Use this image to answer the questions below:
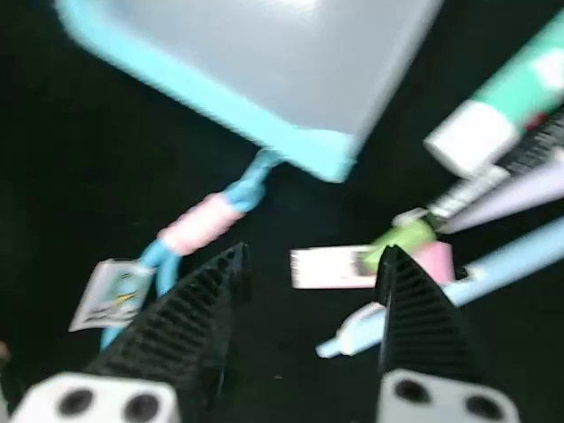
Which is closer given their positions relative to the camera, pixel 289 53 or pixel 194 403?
pixel 194 403

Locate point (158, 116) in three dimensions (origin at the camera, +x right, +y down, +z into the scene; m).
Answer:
(-0.053, -0.041, 0.174)

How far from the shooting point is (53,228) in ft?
0.622

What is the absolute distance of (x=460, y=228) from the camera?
171mm

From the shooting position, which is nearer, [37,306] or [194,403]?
[194,403]

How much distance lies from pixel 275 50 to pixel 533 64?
0.312ft

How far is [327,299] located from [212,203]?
67 millimetres

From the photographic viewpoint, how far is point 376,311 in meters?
0.174

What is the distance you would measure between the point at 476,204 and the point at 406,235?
0.098ft

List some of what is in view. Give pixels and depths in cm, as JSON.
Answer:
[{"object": "pink bead", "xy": [198, 224], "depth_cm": 17.8}, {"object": "small square tag", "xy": [109, 292], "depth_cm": 18.5}, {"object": "slim pale blue pen", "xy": [452, 286], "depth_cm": 16.9}]

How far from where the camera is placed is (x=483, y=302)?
17.7 cm

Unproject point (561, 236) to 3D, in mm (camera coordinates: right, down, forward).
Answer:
(111, 10, 162)

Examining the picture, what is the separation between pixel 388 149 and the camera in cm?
16.7

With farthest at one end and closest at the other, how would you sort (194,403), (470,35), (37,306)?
(37,306) → (470,35) → (194,403)

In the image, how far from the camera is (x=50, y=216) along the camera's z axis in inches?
7.42

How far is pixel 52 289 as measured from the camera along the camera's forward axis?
0.196 meters

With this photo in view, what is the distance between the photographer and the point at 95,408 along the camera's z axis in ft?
0.236

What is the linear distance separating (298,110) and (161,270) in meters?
0.094
